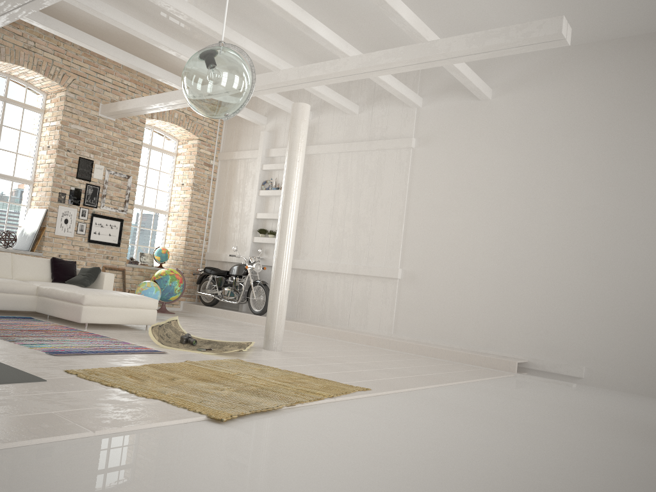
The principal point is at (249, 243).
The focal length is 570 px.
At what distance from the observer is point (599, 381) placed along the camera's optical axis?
7547 mm

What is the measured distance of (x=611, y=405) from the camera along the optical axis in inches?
236

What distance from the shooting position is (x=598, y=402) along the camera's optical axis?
611 centimetres

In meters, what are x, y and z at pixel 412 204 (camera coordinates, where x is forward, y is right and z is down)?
(9.62, 2.75, -0.65)

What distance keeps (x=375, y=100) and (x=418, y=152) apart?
4.46 ft

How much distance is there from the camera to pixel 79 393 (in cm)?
350

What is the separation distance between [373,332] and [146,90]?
629 centimetres

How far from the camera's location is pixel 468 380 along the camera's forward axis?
253 inches

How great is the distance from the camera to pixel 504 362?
780cm

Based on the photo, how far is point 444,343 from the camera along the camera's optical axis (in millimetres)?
8932

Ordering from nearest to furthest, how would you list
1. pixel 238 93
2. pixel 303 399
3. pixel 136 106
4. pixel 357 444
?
pixel 357 444, pixel 238 93, pixel 303 399, pixel 136 106

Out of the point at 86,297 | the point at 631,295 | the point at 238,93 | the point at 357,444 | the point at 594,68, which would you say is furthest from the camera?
the point at 594,68

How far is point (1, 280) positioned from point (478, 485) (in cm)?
616

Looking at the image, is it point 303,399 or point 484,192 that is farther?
point 484,192

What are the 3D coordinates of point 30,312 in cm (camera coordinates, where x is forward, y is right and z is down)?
(800, -307, 97)

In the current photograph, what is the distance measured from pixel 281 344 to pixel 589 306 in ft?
14.1

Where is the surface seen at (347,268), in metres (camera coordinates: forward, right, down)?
(10.18, 1.75, 0.45)

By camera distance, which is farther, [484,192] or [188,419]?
[484,192]

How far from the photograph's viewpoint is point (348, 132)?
34.9 ft

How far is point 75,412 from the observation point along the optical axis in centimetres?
306

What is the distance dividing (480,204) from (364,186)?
6.89ft

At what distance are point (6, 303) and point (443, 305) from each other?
21.0 feet

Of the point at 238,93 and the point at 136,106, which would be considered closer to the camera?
the point at 238,93
